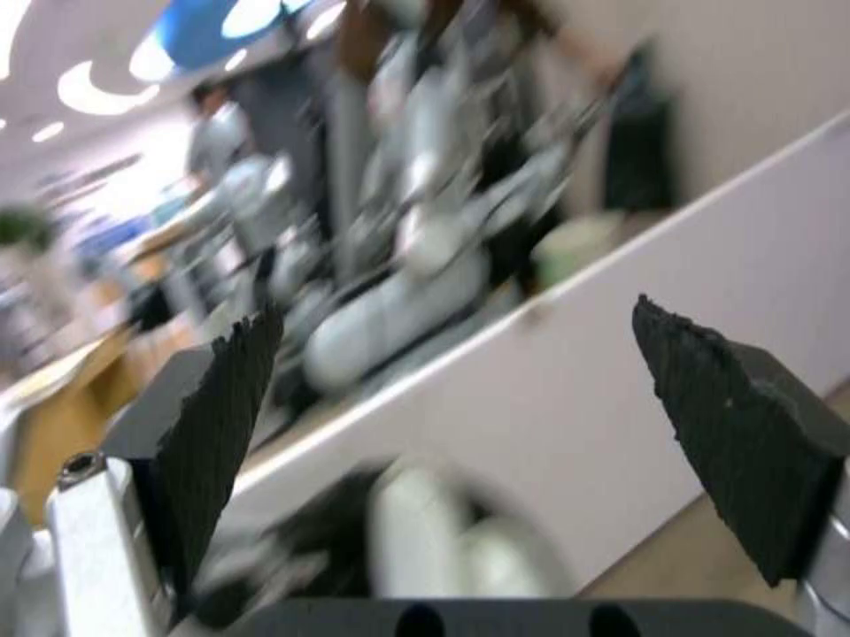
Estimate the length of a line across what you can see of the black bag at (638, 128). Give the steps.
Actual size: about 18.8 cm
Opposite edges: (610, 128), (671, 128)
Size in pixels = 671 - 610 = 61 px
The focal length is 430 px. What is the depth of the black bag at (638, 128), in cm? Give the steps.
Depth = focal length * actual size / size in pixels = 430 * 18.8 / 61 = 132.5 cm
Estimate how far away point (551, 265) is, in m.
1.332
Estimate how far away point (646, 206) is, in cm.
137.8
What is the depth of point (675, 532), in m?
0.771
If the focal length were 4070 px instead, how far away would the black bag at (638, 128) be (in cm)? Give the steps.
Depth = focal length * actual size / size in pixels = 4070 * 18.8 / 61 = 1254.4 cm
